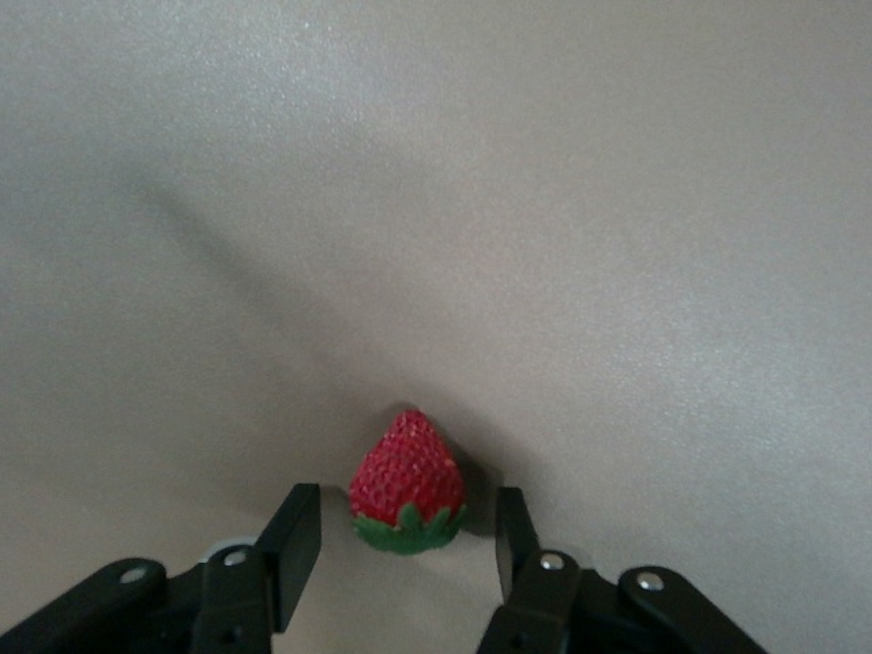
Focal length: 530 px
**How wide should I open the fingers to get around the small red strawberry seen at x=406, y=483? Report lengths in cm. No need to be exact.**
Approximately 3 centimeters

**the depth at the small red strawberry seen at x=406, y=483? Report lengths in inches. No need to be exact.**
Approximately 5 inches

